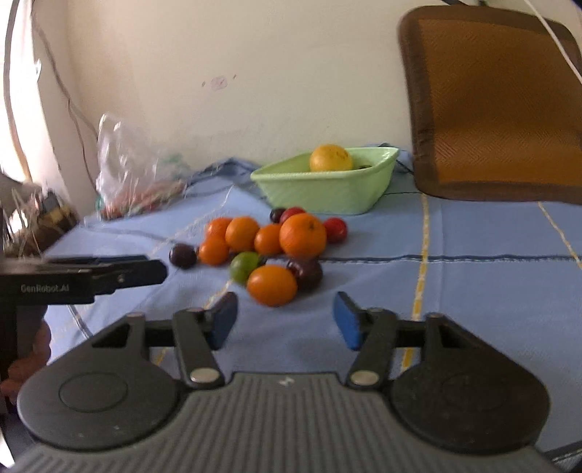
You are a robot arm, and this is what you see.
Input: How far off is the spot at pixel (x=211, y=26) from whoever took this picture (inches)?
Output: Roughly 16.2in.
Input: What's the camera's distance to the spot at pixel (x=444, y=214) (inches)?
Output: Roughly 10.2in.
Input: What is the depth separation between the spot at pixel (x=175, y=260) and the spot at pixel (x=157, y=18), the farther of the two (inches)?
Output: Roughly 6.1in.
